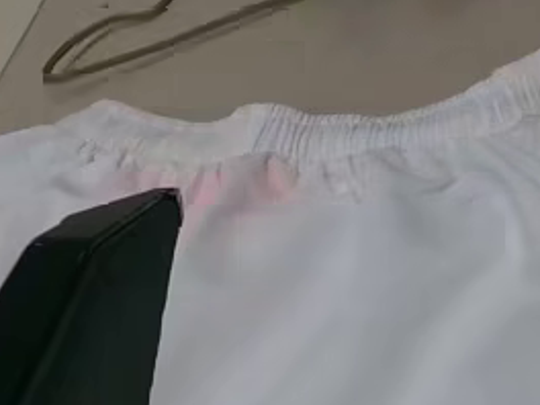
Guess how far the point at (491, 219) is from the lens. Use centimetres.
26

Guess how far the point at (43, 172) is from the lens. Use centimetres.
37

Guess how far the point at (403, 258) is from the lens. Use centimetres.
27

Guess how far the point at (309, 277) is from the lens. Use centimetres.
28

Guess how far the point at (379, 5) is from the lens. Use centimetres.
38

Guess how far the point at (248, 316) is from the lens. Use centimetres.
28

